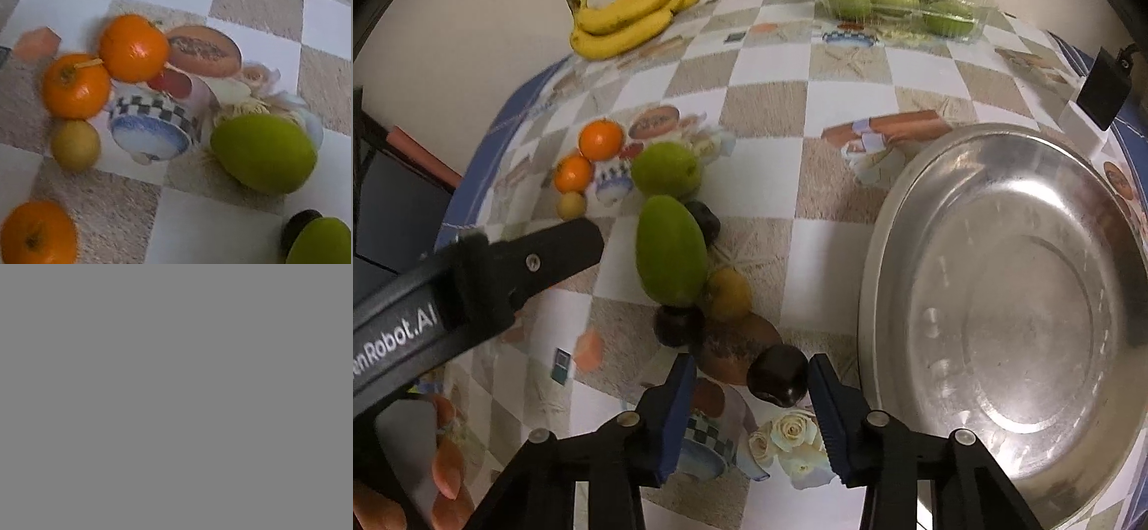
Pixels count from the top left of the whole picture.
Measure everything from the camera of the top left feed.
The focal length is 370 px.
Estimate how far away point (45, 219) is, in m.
0.147
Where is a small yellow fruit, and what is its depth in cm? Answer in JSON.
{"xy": [75, 143], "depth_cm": 17.1}
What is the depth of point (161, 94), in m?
0.210
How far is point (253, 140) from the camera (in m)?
0.174
